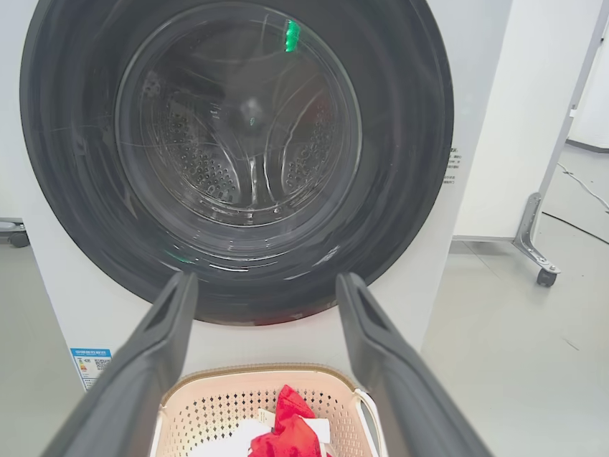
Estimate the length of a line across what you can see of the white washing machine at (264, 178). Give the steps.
Actual span ≈ 55.7 cm
Endpoints: (13, 178), (465, 178)
Span in pixels = 465 − 13 = 452 px
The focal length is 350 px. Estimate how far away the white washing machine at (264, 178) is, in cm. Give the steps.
Distance = focal length × actual span / span in pixels = 350 × 55.7 / 452 = 43.1 cm
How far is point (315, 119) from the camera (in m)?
0.427
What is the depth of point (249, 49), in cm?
38.9
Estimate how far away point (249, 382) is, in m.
0.510
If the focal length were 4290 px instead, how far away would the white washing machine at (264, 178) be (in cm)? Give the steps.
Distance = focal length × actual span / span in pixels = 4290 × 55.7 / 452 = 528.7 cm
